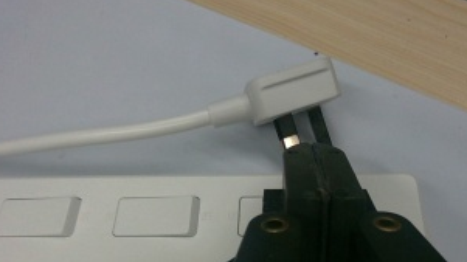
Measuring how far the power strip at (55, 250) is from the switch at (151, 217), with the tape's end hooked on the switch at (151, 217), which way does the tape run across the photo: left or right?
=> left
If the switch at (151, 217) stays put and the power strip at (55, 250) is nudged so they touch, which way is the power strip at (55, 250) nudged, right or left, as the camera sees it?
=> right
